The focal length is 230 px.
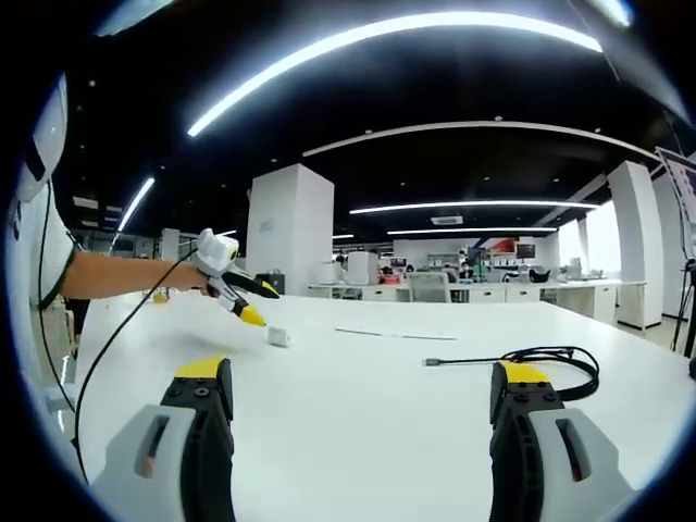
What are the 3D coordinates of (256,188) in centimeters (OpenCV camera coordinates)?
(-184.1, -134.5, 357.0)

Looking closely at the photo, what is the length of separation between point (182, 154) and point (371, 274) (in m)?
3.53

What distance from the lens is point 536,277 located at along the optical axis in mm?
2531

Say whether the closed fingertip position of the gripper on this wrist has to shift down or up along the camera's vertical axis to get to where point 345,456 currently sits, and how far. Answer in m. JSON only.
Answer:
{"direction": "down", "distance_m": 0.092}

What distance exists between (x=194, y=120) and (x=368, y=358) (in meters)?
3.16

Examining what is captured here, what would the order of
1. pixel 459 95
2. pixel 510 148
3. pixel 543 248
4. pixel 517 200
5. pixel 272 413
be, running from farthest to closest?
pixel 543 248, pixel 517 200, pixel 510 148, pixel 459 95, pixel 272 413

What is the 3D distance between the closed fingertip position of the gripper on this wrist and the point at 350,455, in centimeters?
9.4

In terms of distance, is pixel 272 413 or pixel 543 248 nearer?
pixel 272 413

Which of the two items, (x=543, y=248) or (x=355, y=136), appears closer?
(x=355, y=136)

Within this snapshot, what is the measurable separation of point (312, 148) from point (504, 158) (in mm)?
3052

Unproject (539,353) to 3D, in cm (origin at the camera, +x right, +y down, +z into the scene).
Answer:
(29.3, 14.6, 27.0)

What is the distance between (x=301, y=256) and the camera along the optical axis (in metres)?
3.30

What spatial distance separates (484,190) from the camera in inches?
164.12

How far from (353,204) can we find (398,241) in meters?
1.54

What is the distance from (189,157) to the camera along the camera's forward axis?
2.62 metres

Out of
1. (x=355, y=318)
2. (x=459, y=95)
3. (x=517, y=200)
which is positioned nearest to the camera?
(x=355, y=318)

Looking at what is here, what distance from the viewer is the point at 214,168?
3119 mm

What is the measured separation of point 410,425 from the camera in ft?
0.56

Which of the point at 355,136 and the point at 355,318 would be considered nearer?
the point at 355,318

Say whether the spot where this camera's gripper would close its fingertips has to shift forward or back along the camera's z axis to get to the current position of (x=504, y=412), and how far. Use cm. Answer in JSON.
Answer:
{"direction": "back", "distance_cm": 6.5}

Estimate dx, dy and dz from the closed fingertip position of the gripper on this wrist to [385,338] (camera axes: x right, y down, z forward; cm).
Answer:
(4.2, 10.5, 35.3)

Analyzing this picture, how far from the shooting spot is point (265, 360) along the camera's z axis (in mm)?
329

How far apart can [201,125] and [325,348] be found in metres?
2.90

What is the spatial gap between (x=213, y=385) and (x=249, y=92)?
8.079 feet

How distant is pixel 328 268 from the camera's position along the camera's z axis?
9.996ft

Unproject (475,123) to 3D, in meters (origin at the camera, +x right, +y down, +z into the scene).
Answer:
(1.387, -1.718, 2.132)

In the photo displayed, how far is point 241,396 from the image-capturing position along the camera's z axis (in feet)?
0.68
